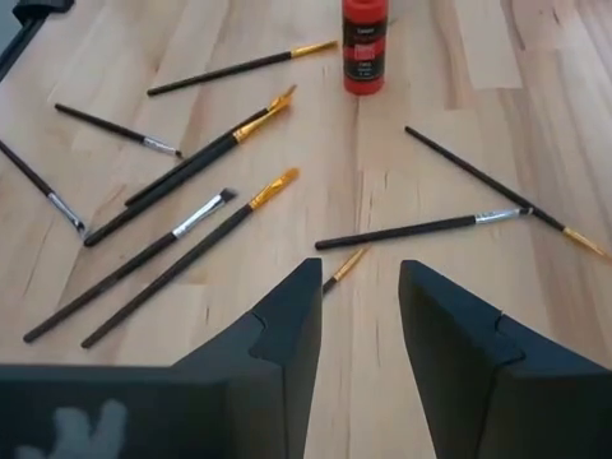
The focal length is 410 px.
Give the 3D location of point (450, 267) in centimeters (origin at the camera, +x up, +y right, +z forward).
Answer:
(-2.3, 8.9, 25.0)

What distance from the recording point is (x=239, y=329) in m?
0.07

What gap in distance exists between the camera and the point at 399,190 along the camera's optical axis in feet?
0.93

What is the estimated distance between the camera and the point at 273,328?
0.07 m

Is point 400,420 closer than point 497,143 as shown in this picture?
Yes

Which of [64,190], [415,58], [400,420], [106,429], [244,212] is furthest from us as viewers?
[415,58]

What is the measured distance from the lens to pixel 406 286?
97mm

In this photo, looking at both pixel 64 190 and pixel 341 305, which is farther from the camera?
pixel 64 190

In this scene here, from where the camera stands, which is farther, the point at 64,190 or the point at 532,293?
the point at 64,190

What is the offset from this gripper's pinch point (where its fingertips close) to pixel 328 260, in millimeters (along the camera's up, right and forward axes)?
(-1, -2, 152)

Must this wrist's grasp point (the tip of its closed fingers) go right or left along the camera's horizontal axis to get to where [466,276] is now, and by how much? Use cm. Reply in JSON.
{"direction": "right", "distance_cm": 8.1}

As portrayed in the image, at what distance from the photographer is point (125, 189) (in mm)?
310

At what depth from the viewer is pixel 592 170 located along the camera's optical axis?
278 millimetres

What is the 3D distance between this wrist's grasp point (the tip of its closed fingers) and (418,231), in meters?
0.17

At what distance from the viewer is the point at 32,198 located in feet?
1.03

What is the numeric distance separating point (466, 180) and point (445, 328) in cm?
23.3

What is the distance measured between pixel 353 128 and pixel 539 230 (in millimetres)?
152

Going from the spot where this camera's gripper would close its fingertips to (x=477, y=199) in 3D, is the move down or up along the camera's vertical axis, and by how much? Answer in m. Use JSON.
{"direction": "up", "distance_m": 0.039}

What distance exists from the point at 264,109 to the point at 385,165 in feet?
0.36

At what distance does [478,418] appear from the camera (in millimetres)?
63

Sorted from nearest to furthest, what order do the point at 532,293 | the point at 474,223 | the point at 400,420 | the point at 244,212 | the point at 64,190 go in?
the point at 400,420, the point at 532,293, the point at 474,223, the point at 244,212, the point at 64,190

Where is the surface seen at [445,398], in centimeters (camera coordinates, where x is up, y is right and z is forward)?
(-3.2, 2.6, 7.6)

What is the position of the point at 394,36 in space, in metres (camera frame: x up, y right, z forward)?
(0.179, 0.083, 0.380)

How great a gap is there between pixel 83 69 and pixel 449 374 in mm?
435

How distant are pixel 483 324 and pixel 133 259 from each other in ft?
0.81

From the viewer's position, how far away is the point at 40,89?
385mm

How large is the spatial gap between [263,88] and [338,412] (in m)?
0.26
